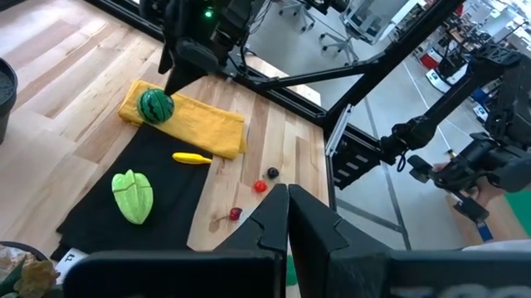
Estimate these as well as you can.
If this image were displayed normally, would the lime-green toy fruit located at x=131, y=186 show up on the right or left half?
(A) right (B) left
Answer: (B) left
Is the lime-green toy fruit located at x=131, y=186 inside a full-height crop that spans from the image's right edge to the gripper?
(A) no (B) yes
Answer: (A) no
